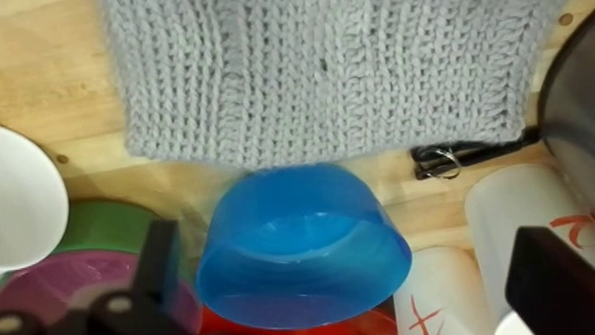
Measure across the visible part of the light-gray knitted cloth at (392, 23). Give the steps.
Physical size ≈ 18.7 cm
Edge pixels: (105, 23), (553, 23)
Size in the image = 553 - 105 = 448 px
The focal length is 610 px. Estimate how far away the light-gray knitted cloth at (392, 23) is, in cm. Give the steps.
Distance = focal length * physical size / size in the image = 610 * 18.7 / 448 = 25.5 cm
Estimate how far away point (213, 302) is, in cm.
36.7
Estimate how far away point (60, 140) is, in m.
0.321
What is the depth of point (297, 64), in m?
0.265
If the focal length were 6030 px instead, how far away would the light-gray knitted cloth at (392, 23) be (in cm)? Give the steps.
Distance = focal length * physical size / size in the image = 6030 * 18.7 / 448 = 251.7 cm
